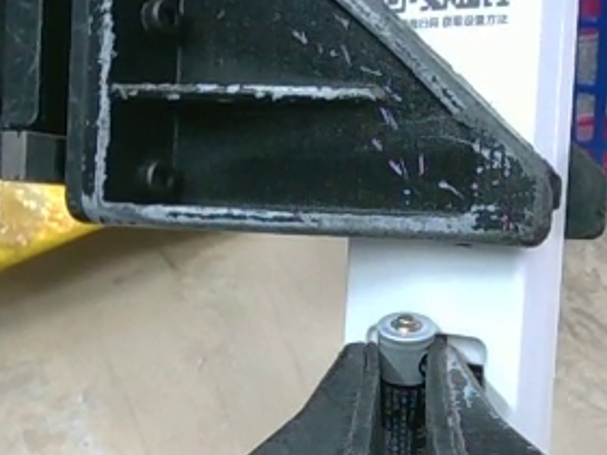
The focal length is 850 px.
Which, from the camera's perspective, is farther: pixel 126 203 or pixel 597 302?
pixel 597 302

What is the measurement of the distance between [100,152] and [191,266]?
1.234 feet

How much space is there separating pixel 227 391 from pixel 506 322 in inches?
13.58

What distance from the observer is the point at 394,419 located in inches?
5.56

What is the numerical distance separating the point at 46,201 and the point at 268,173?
14.98 inches

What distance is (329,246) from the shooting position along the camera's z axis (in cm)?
51.2

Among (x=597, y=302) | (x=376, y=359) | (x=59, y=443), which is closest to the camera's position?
(x=376, y=359)

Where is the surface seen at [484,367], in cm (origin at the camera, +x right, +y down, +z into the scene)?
(3.0, 2.3, 13.8)

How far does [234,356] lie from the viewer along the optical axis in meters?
0.478

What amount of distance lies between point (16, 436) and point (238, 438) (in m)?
0.129

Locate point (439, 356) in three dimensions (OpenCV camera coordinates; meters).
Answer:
(0.021, 0.020, 0.131)

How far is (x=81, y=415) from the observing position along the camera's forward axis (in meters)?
0.481

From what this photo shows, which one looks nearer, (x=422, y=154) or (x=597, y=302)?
(x=422, y=154)

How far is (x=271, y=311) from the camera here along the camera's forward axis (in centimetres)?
49.2

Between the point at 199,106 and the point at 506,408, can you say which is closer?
the point at 506,408

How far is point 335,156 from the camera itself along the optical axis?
147mm

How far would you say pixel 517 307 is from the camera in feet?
0.446

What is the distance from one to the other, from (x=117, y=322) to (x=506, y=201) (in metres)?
0.416

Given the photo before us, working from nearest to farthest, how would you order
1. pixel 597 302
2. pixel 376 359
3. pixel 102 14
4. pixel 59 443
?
1. pixel 376 359
2. pixel 102 14
3. pixel 597 302
4. pixel 59 443

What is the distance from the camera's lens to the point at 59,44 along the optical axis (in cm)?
16.8

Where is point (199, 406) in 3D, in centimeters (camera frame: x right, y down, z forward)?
(-5.5, 9.7, 46.4)

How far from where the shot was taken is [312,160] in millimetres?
150

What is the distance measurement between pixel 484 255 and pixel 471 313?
1.0 centimetres
